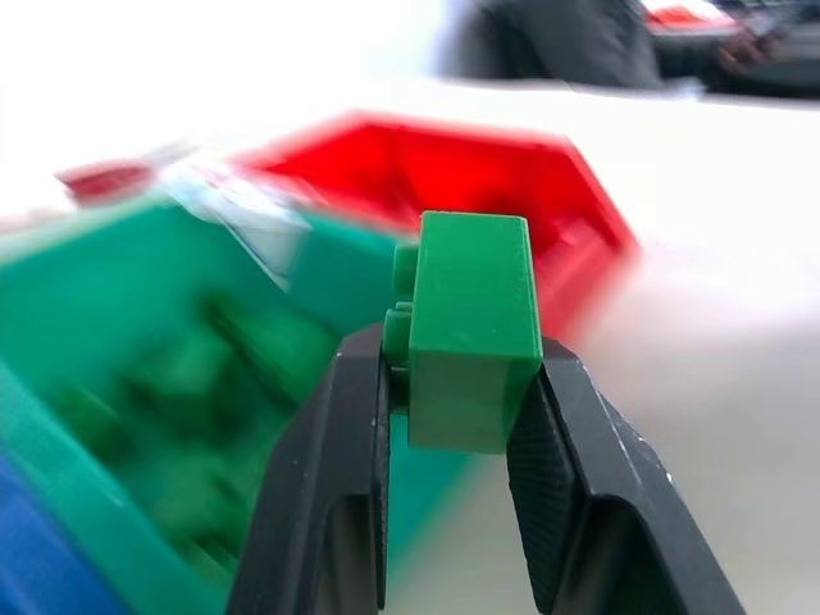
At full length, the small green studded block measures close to 4 centimetres.
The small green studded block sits 8 centimetres from the camera.
